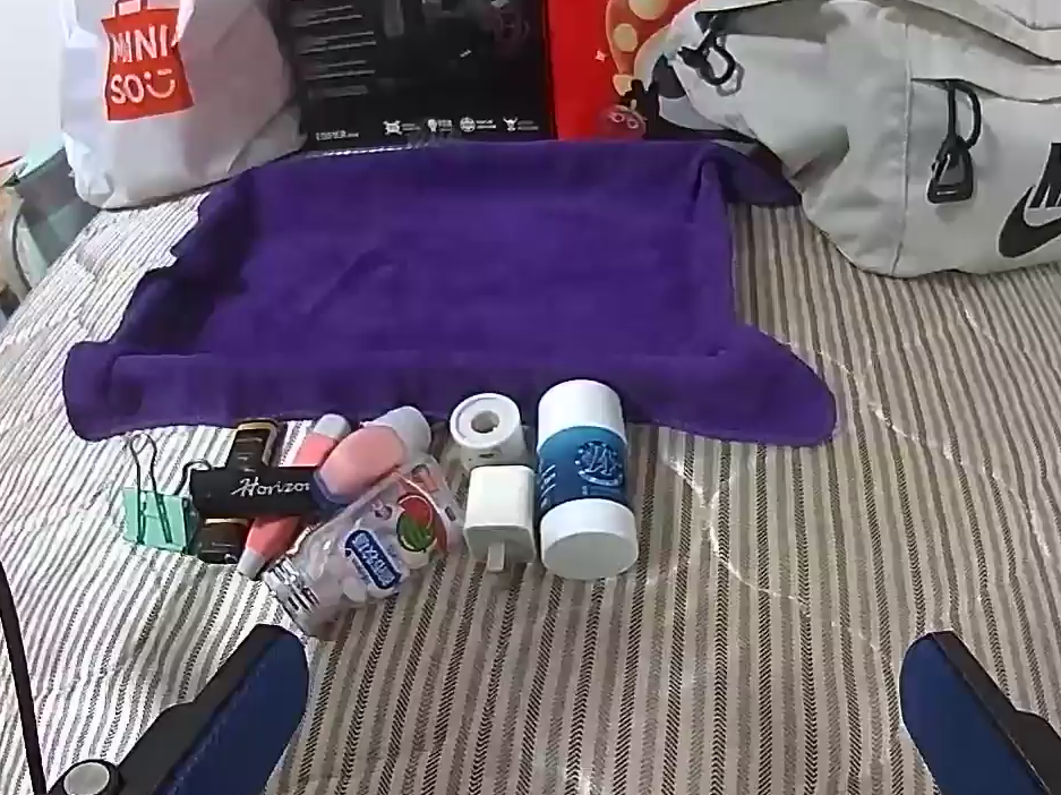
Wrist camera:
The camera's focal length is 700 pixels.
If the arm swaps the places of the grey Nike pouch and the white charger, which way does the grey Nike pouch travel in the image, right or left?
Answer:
Left
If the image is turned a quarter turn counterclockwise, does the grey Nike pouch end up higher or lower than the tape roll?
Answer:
Higher
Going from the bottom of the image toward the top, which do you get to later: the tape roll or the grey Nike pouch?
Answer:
The grey Nike pouch
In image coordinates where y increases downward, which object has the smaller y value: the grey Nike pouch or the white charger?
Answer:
The grey Nike pouch
